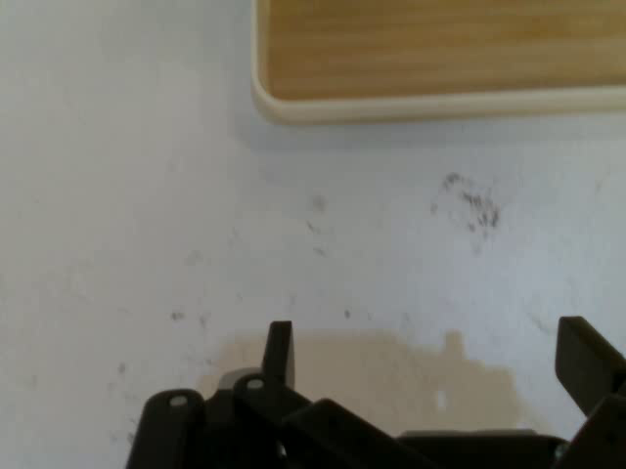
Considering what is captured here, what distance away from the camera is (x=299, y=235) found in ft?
0.974

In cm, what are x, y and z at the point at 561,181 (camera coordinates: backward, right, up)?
(-28.8, 12.0, 2.5)

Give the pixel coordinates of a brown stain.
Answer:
[391,376]

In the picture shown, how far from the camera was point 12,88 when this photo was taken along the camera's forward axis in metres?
0.332

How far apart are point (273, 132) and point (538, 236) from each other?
5.59 inches

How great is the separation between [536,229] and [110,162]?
220 millimetres

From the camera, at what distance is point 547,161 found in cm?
29.0

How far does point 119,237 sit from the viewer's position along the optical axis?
0.307 meters

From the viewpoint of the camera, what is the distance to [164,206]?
307mm

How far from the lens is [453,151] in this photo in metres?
0.297

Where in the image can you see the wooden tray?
(293, 106)

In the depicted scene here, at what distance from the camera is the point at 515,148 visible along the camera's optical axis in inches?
11.54

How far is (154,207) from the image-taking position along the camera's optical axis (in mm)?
308

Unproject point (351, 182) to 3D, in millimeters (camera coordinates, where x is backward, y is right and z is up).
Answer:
(-300, 19, 26)

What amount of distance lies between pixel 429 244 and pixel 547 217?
57mm
